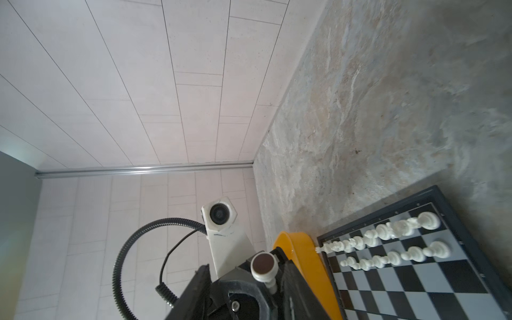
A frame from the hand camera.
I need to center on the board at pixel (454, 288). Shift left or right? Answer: right
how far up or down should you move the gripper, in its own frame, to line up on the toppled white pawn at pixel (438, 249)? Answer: 6.7 cm down
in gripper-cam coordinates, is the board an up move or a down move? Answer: down
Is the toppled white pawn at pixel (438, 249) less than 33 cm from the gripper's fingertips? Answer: yes
